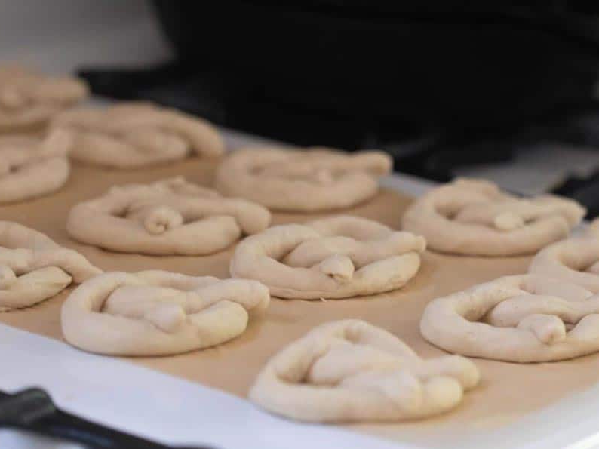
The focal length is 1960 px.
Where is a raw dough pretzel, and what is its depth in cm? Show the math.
Position in the image: (360, 378)
Edges: (258, 376), (477, 380)
Span in pixels = sqrt((477 - 258)**2 + (380 - 376)**2) = 219 px
Real span ~ 8.5 cm
Distance from the camera = focal length * real span / span in pixels = 1960 * 8.5 / 219 = 76.1 cm
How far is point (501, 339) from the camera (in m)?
0.807
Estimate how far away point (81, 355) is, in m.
0.811
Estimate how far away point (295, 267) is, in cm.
89.8
